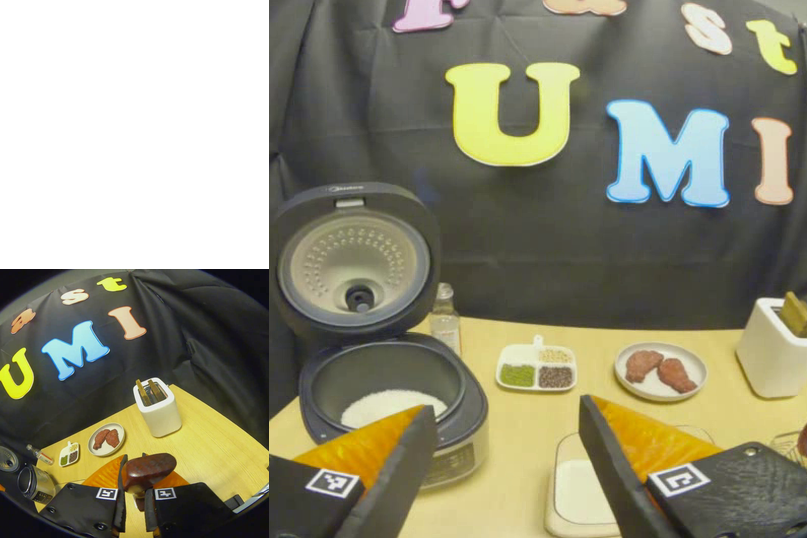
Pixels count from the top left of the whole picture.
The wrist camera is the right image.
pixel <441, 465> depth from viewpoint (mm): 308
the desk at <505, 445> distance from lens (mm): 471
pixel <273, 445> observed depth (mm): 329
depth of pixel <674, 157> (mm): 806
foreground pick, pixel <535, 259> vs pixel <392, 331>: pixel <392, 331>
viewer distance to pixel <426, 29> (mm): 666
